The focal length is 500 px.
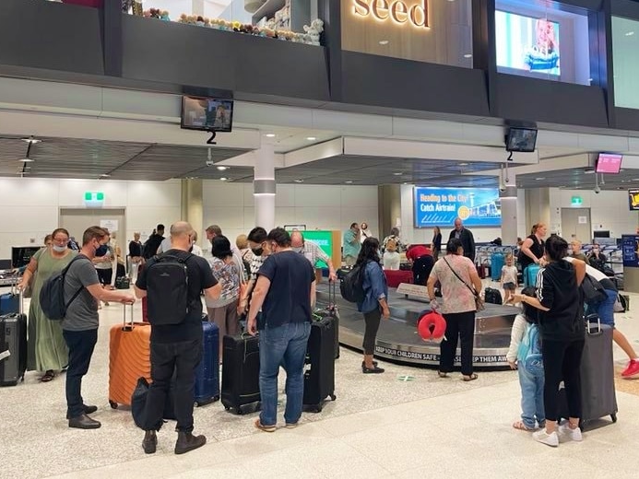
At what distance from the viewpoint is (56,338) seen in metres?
5.52

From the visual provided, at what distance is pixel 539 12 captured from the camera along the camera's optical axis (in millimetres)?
10535

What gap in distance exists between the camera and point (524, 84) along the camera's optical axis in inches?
381

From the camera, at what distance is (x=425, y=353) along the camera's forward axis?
19.5 ft

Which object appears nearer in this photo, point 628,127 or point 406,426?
point 406,426

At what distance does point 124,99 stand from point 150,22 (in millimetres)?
1120

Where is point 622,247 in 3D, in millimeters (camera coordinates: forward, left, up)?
(12138, -7346, -190)

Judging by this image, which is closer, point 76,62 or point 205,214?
point 76,62

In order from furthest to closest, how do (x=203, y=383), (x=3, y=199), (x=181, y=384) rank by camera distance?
(x=3, y=199) > (x=203, y=383) > (x=181, y=384)

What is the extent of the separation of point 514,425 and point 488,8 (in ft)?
26.9

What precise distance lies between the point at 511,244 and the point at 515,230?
467mm

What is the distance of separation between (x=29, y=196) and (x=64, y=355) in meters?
13.1

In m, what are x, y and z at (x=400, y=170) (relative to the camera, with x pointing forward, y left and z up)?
(12.67, -2.04, 1.73)

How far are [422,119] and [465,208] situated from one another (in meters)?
15.6

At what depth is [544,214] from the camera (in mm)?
24940

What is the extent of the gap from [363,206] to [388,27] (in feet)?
43.8

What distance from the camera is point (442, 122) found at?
9779 millimetres

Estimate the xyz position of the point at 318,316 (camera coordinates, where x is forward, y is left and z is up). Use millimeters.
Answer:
(4895, 8, -747)

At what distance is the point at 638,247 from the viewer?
11769 mm

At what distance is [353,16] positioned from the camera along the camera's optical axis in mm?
8783

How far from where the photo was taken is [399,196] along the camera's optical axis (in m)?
22.0

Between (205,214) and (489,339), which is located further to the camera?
(205,214)

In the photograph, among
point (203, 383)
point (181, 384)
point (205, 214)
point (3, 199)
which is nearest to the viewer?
point (181, 384)
